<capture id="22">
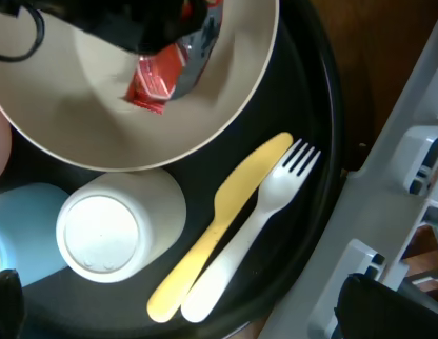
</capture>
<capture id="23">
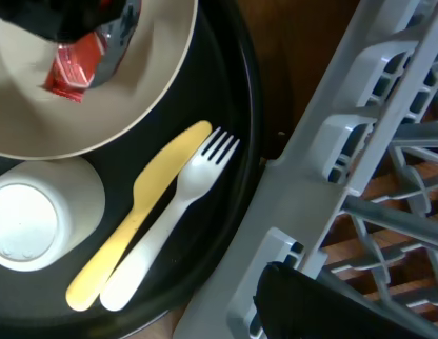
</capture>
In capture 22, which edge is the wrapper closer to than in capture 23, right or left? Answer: right
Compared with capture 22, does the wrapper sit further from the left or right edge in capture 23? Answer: right
